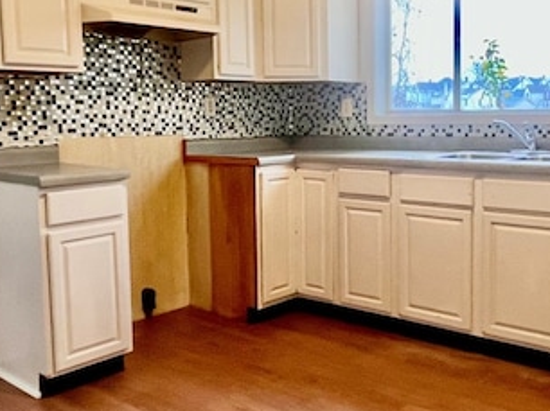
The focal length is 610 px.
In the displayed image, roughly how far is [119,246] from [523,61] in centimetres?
228

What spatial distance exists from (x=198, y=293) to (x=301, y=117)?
1.38 m

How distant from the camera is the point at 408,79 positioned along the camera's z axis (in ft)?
12.2

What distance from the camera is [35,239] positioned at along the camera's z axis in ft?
8.53

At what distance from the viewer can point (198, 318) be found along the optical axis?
3588 mm

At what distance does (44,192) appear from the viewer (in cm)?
254

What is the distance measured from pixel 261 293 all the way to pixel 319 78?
4.35 ft

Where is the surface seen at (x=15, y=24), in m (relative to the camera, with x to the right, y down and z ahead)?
(-1.07, -0.76, 2.69)

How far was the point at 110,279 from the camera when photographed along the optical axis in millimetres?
2778

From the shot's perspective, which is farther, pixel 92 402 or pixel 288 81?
pixel 288 81

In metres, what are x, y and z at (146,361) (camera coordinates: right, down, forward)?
(-0.57, 0.71, 2.99)

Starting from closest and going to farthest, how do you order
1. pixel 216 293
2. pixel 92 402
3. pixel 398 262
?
1. pixel 92 402
2. pixel 398 262
3. pixel 216 293

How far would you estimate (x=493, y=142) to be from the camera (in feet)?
10.7

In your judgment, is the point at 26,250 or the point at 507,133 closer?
the point at 26,250

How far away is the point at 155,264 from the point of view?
3.67 metres

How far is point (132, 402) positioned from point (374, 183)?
1484 millimetres

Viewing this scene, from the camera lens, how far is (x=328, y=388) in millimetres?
2581

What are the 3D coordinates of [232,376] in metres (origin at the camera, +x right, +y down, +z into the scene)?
(-0.17, 0.73, 2.77)

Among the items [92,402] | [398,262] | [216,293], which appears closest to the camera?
[92,402]

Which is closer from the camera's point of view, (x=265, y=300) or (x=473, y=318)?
(x=473, y=318)

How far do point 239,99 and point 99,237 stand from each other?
5.19 ft

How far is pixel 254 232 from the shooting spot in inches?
132

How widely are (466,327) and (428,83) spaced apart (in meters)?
1.55
